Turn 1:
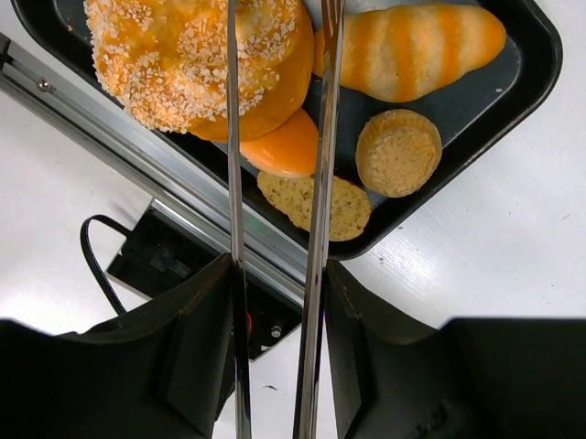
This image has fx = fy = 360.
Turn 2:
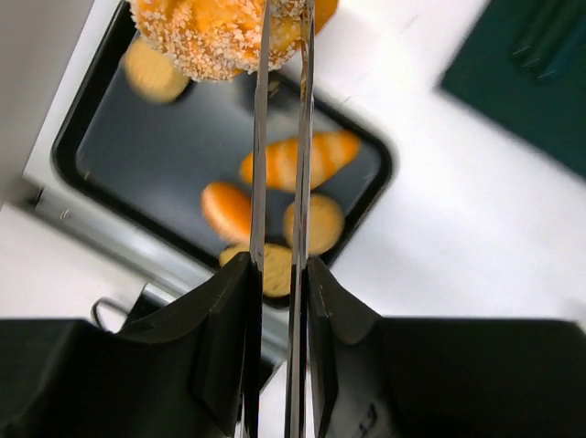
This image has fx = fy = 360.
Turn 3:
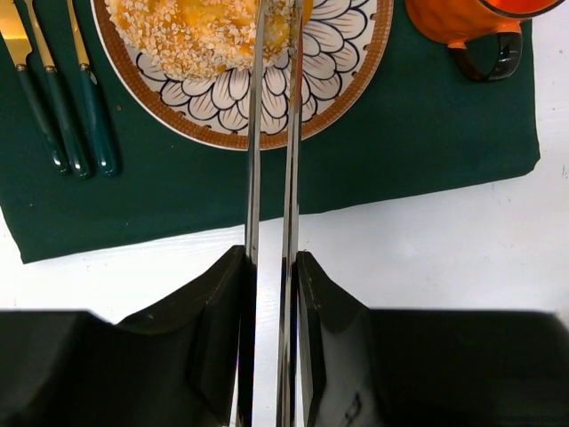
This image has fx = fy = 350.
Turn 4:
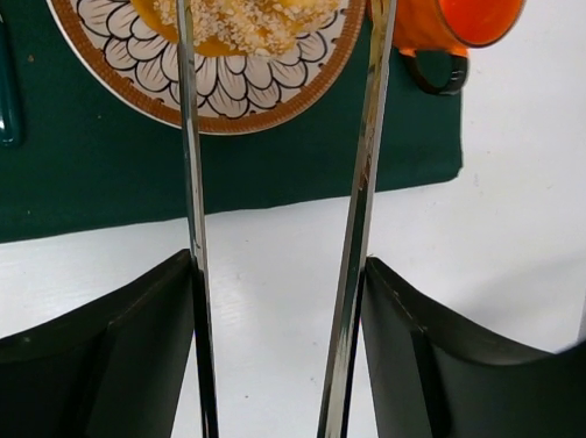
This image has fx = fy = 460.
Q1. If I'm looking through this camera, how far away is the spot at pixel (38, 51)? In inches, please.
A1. 10.7

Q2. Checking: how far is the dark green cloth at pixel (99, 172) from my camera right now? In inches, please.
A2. 11.9

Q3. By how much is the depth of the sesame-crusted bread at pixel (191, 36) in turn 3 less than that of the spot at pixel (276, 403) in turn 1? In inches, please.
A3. 11.3

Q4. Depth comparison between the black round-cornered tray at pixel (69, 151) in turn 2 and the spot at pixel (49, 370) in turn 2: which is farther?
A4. black round-cornered tray at pixel (69, 151) in turn 2

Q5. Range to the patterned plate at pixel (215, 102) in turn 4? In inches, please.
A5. 12.1

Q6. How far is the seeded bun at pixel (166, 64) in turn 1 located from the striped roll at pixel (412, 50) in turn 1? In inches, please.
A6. 5.9

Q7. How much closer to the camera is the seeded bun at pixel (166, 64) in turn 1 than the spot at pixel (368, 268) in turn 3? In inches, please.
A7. 5.7

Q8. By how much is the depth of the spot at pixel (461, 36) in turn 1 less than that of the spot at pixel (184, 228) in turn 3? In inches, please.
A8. 3.1

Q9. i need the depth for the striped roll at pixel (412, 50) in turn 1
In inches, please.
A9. 9.0

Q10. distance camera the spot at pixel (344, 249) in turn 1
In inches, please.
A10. 12.8

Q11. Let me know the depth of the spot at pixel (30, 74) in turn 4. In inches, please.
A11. 10.7

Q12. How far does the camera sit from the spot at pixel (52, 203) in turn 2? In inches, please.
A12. 17.7

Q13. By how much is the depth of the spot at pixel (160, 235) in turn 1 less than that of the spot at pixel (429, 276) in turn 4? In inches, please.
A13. 4.4

